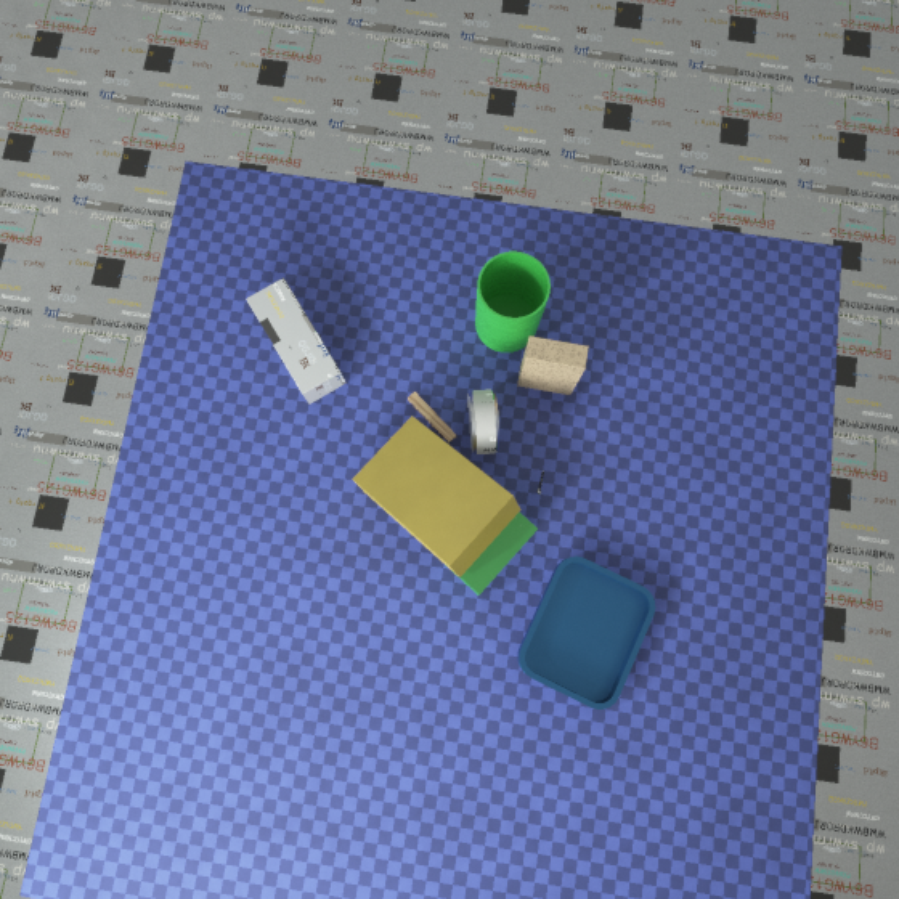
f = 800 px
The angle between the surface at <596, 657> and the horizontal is 0°.
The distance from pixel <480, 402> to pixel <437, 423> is 90 mm.
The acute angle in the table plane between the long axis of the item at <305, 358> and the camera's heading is 32°.
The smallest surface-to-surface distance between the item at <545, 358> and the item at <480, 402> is 41 mm.
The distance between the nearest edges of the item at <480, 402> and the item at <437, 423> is 19 mm.
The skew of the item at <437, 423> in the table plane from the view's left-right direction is 47°.
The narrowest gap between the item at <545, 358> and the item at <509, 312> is 21 mm.
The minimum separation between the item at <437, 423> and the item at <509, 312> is 120 mm.
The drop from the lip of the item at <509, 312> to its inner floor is 131 mm.
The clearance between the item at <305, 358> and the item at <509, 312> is 197 mm.
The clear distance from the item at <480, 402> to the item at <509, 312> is 69 mm.
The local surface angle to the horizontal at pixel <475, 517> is 21°.
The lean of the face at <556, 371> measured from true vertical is 1°.
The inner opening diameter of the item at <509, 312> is 85 mm.
